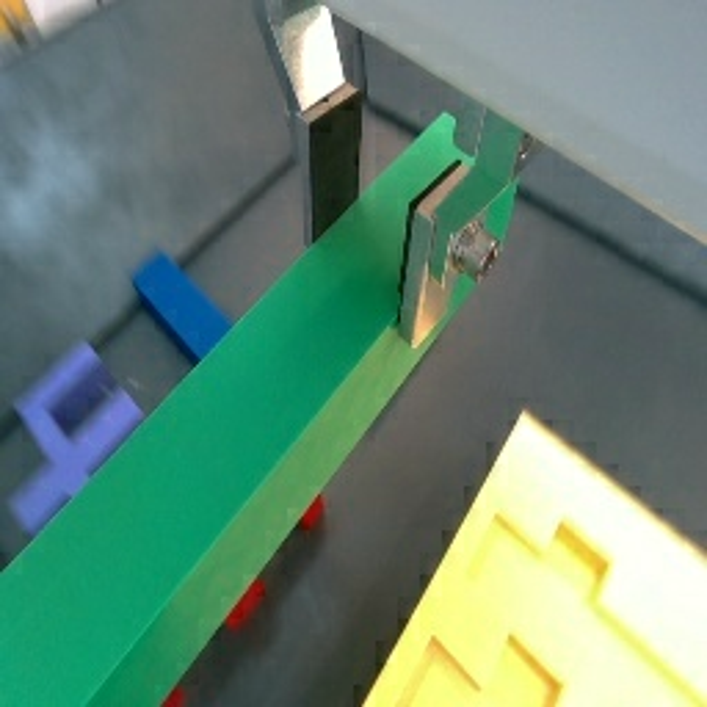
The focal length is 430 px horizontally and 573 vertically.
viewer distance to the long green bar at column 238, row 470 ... 113mm
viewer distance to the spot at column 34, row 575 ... 100mm
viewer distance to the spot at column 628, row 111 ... 54mm
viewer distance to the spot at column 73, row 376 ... 380mm
